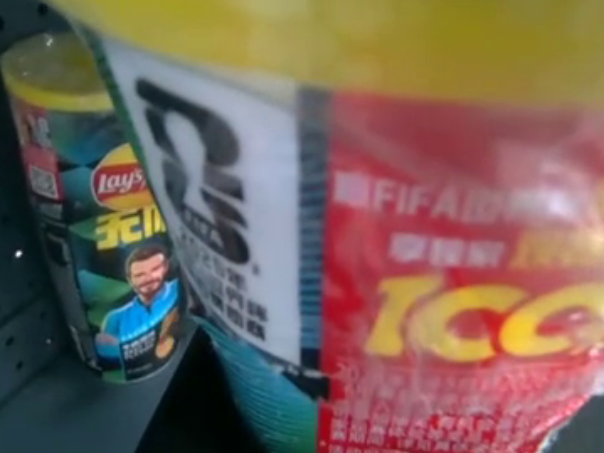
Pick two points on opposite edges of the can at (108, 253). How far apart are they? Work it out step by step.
Real size ~ 19.4 cm
Edge pixels: (46, 34), (144, 377)
Apparent size = sqrt((144 - 46)**2 + (377 - 34)**2) = 357 px
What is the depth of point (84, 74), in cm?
22.9
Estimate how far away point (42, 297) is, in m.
0.321
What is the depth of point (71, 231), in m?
0.261
